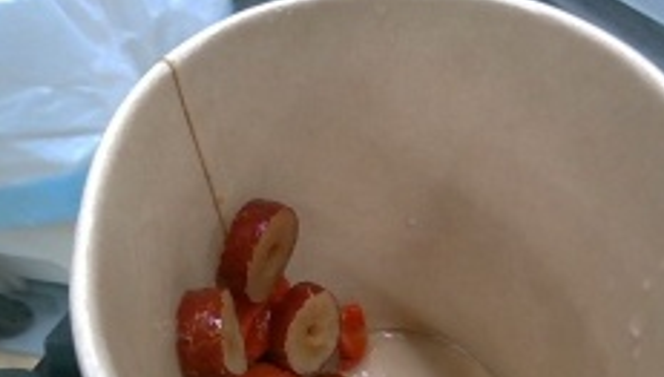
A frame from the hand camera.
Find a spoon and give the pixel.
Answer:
There isn't a spoon in this view.
In this photo, does the cup seen at column 584, row 240 lie less than 200 mm from the point the shot was taken from? (yes/no)
Answer:
Yes
